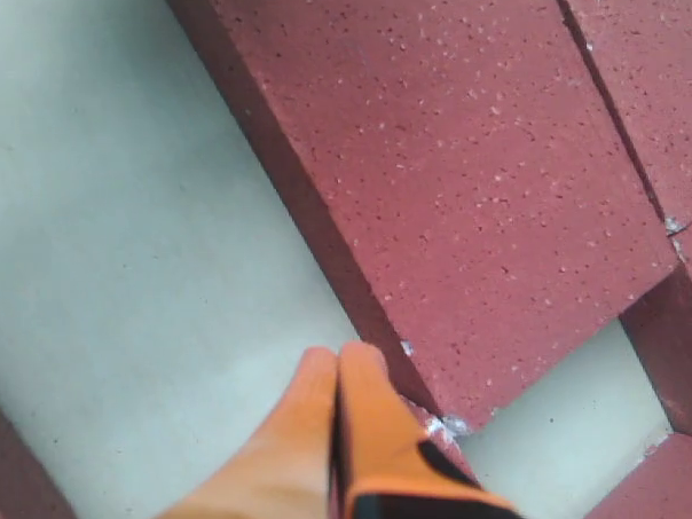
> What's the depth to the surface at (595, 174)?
approx. 21.5 cm
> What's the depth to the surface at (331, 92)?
approx. 18.1 cm
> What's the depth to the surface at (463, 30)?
approx. 19.6 cm
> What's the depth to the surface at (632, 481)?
approx. 27.1 cm
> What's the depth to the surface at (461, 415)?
approx. 19.7 cm
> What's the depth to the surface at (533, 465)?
approx. 25.9 cm
